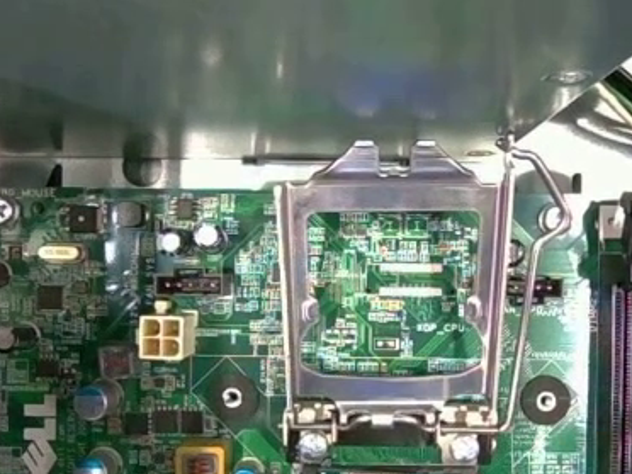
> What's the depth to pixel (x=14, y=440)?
~6.4 inches
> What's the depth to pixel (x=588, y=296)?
~6.3 inches
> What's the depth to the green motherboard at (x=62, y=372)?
~6.4 inches
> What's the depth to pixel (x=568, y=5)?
~2.7 inches
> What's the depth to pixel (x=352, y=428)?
~6.1 inches
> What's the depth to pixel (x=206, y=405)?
~6.3 inches
